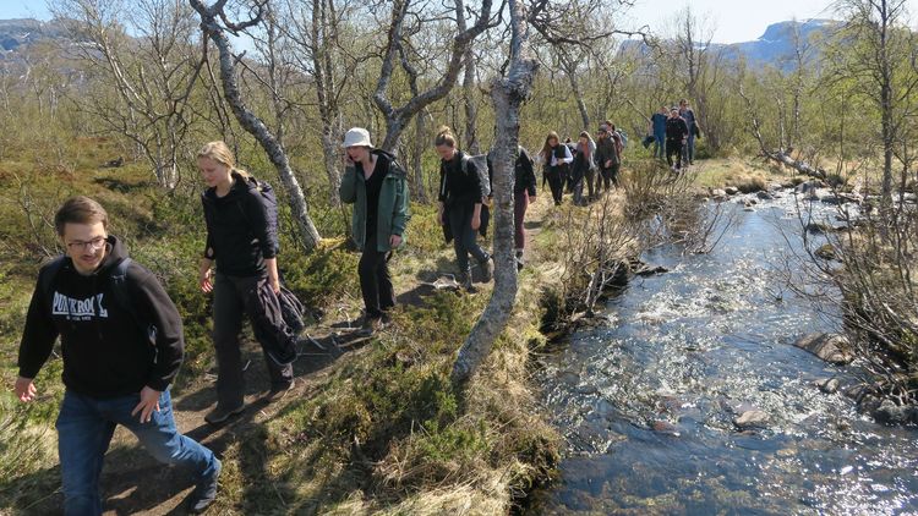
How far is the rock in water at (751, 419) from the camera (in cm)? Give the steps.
Edges: (732, 420), (769, 417)
Actual size ~ 34.6 cm
Size in the image = sqrt((769 - 732)**2 + (420 - 417)**2) = 37 px
Focal length ~ 550 px
Depth = focal length * actual size / size in the image = 550 * 34.6 / 37 = 514.3 cm
